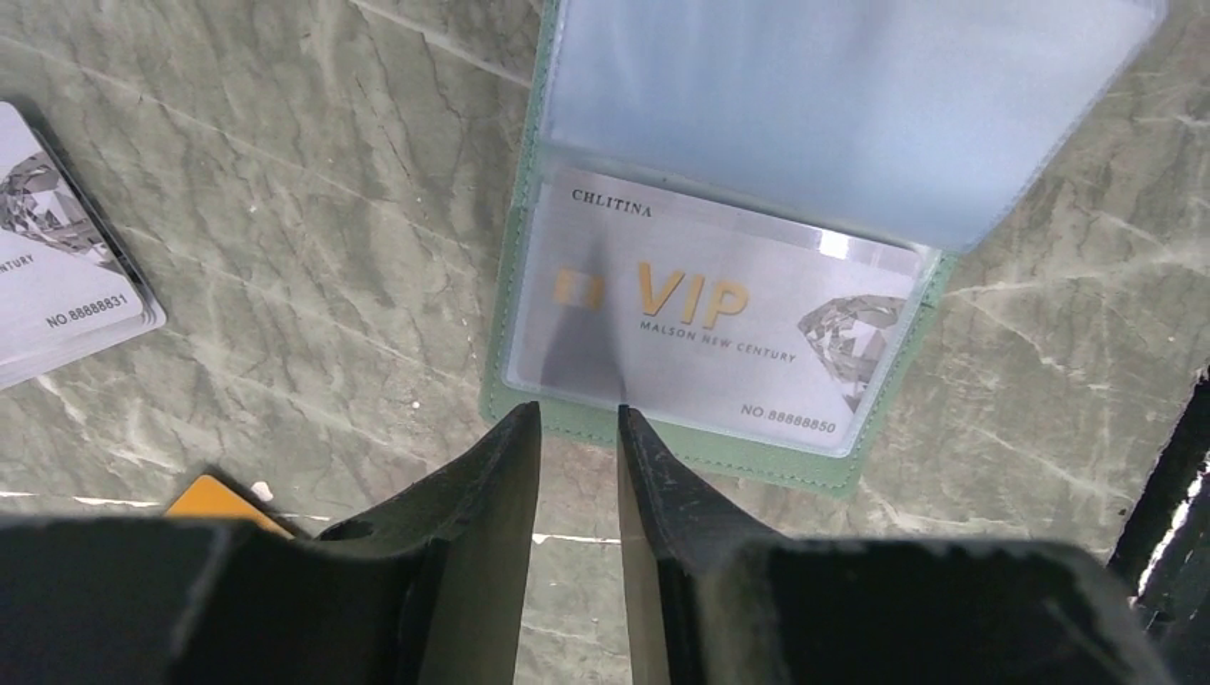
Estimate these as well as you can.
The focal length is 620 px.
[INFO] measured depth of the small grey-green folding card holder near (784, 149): 12.6 centimeters
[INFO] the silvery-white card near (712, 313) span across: 5.6 centimeters
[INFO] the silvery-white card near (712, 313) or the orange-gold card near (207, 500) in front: The silvery-white card
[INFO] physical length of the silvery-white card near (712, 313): 9.0 centimeters
